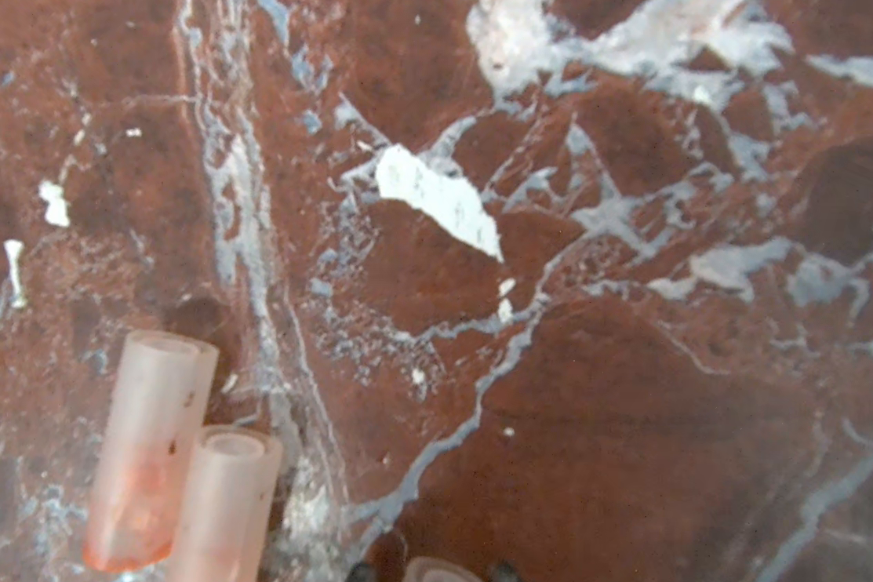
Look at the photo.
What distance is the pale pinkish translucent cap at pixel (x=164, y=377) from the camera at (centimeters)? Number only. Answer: 9.2
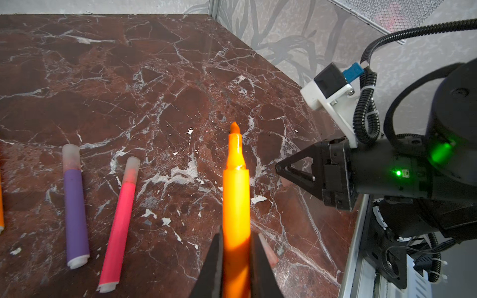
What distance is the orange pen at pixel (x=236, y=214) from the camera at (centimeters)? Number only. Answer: 8.7
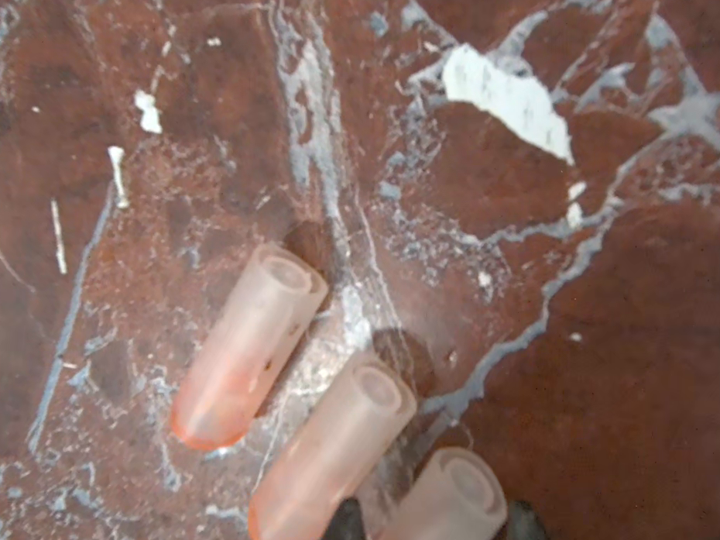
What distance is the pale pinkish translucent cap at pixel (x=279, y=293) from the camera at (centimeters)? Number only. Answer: 9.2
